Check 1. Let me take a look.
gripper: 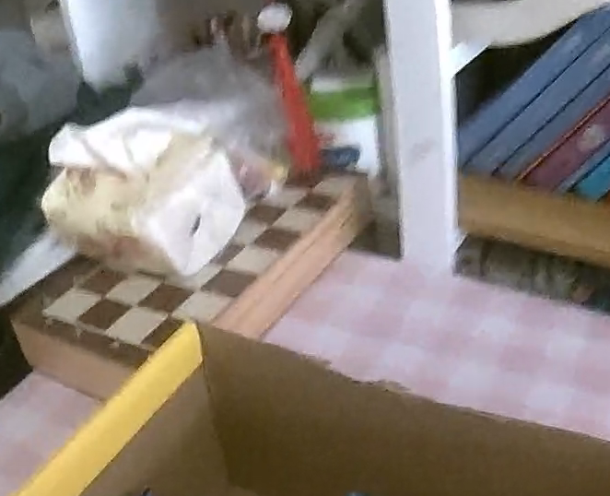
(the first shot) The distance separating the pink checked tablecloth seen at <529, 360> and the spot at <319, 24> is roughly 14 in.
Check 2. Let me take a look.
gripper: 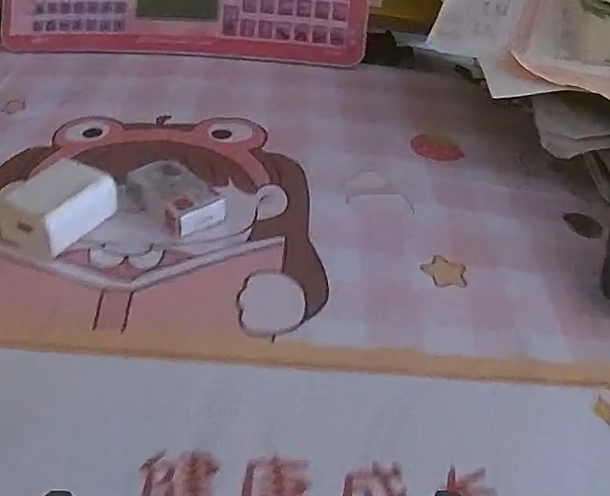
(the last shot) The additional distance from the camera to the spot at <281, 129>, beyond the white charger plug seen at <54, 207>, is 6 in.
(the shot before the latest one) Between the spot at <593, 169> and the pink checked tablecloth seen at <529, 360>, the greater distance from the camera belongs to the spot at <593, 169>.
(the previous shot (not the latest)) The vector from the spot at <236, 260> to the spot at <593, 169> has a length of 12 in.
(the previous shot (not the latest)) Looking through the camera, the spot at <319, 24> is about 24 in away.
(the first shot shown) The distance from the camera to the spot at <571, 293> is 21 in.
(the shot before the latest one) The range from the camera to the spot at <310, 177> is 23 in.
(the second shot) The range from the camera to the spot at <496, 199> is 17 in.
